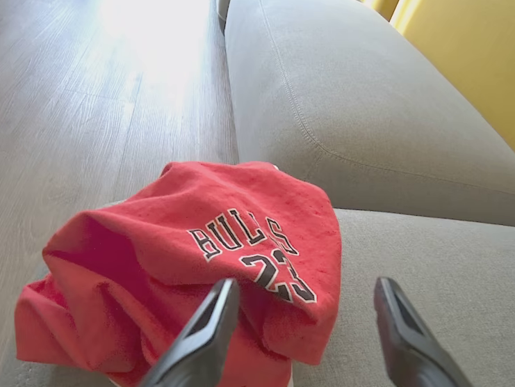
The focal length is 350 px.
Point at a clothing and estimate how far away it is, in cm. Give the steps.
Position in the image: (221, 221)
Opposite edges: (59, 230), (331, 330)
Size in the image = sqrt((331 - 59)^2 + (330 - 230)^2) = 290 px
True size ≈ 15.0 cm
Distance from the camera = focal length * true size / size in the image = 350 * 15.0 / 290 = 18.1 cm
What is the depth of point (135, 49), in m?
1.333
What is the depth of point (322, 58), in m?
0.766
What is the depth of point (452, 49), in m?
1.048
